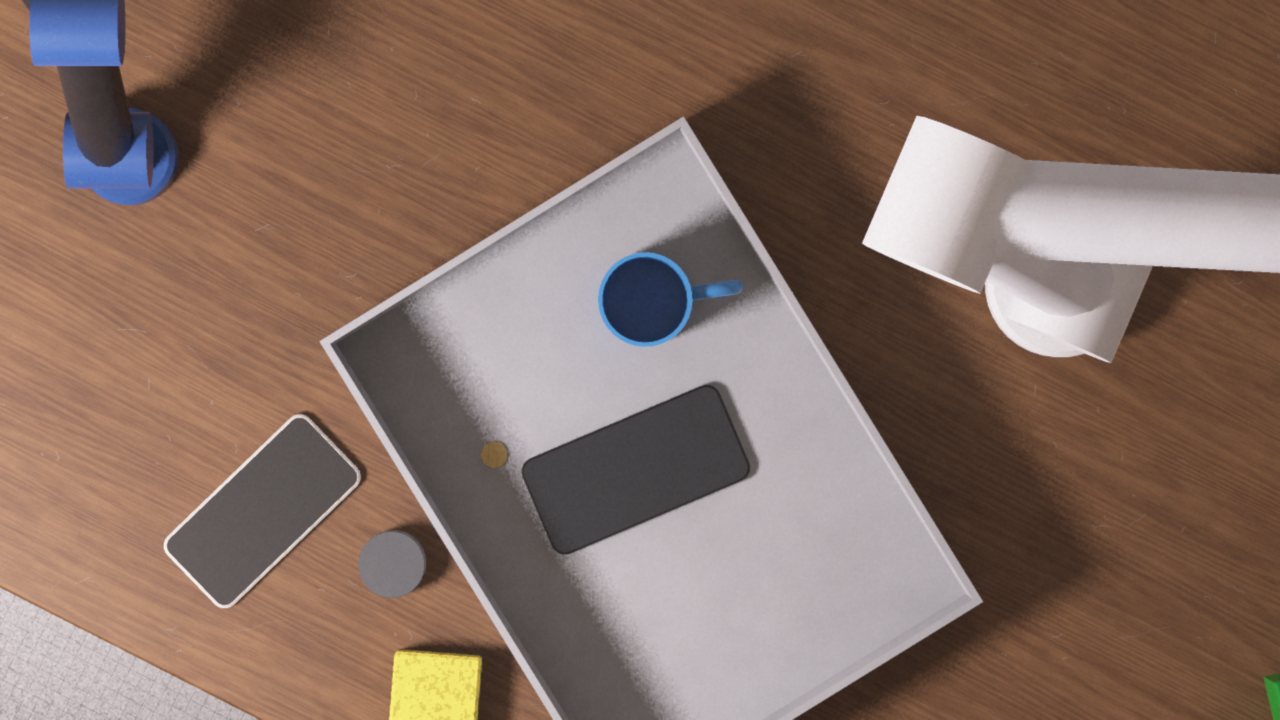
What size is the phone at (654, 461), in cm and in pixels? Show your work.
True span ≈ 15.2 cm
Edge pixels: (537, 511), (733, 428)
Apparent span = √((733 − 537)² + (511 − 428)²) = 213 px
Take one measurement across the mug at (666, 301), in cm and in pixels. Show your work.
True span ≈ 5.9 cm
Edge pixels: (652, 345), (678, 266)
Apparent span = √((678 − 652)² + (345 − 266)²) = 83 px
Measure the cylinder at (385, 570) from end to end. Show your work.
True span ≈ 4.8 cm
Edge pixels: (368, 588), (416, 540)
Apparent span = √((416 − 368)² + (588 − 540)²) = 68 px
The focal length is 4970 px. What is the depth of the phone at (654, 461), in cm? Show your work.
Distance from the camera = focal length × true span / apparent span = 4970 × 15.2 / 213 = 354.7 cm
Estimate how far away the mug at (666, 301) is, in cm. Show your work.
Distance from the camera = focal length × true span / apparent span = 4970 × 5.9 / 83 = 353.3 cm
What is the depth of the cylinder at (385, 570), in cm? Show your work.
Distance from the camera = focal length × true span / apparent span = 4970 × 4.8 / 68 = 350.8 cm
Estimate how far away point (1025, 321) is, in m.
3.339
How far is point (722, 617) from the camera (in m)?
3.561
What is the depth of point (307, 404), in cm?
356.3
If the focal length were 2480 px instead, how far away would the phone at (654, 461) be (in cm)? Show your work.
Distance from the camera = focal length × true span / apparent span = 2480 × 15.2 / 213 = 177.0 cm
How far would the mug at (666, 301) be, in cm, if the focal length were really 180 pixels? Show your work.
Distance from the camera = focal length × true span / apparent span = 180 × 5.9 / 83 = 12.8 cm
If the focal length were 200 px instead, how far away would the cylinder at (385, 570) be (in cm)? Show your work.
Distance from the camera = focal length × true span / apparent span = 200 × 4.8 / 68 = 14.1 cm
